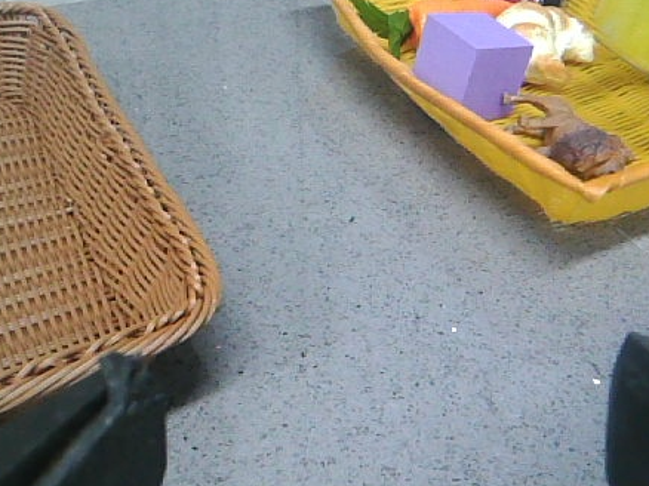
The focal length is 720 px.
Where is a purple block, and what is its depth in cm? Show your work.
Location: (474, 60)
Edge pixels: (424, 29), (519, 85)
Span in pixels = √((519 - 424)² + (85 - 29)²) = 110 px
True span ≈ 8.1 cm
Distance = focal length × true span / span in pixels = 720 × 8.1 / 110 = 53.0 cm
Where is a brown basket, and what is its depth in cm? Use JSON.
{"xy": [70, 257], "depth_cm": 39.8}
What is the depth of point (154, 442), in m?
0.097
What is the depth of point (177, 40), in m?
0.632
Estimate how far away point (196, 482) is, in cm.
32.2
